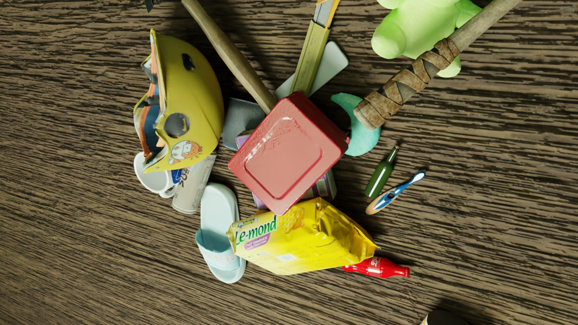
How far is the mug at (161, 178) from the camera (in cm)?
86.3
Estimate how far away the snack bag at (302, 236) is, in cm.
74.1
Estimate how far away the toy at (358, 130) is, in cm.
65.5
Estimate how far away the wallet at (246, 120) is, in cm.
76.0
